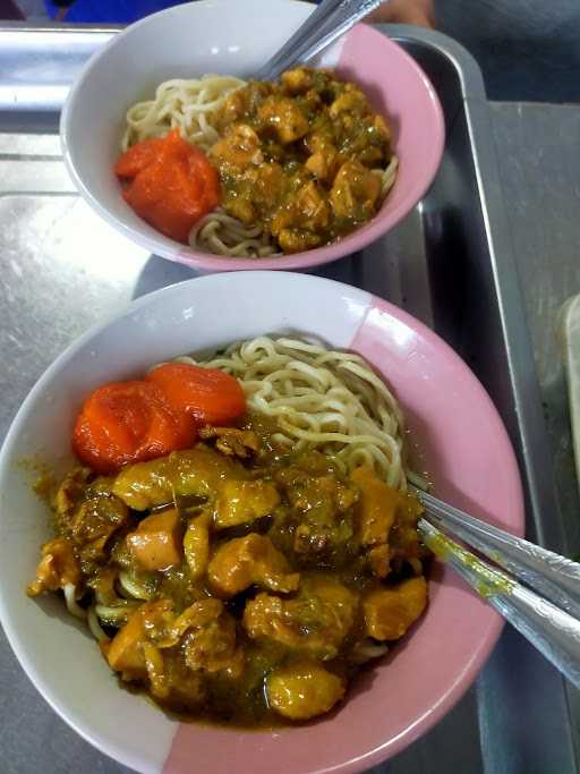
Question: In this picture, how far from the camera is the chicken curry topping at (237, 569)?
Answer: 36.5cm.

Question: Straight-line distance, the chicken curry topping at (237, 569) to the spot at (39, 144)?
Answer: 27.6cm.

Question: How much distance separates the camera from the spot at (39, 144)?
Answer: 54.6cm.

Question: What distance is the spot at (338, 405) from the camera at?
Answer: 42.7cm.

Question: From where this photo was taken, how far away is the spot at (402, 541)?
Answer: 38.2cm.

